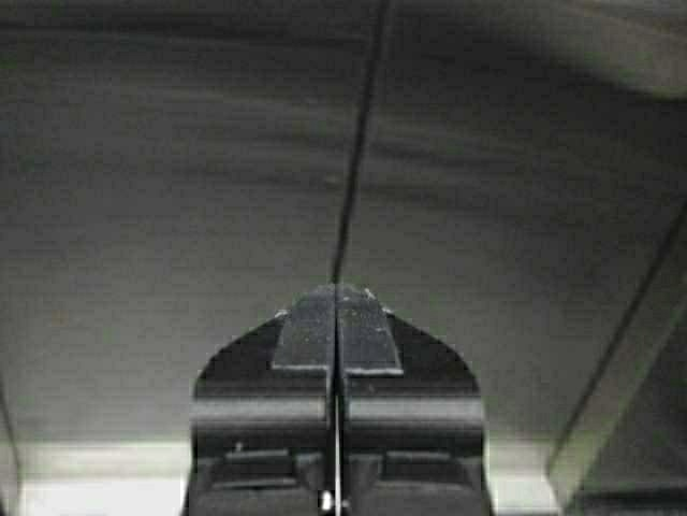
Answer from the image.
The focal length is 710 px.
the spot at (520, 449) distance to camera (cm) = 113.7
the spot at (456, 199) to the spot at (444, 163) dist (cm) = 5.1
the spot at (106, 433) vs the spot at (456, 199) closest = spot at (456, 199)
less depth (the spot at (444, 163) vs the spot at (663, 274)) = spot at (444, 163)
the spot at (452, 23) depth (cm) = 65.5
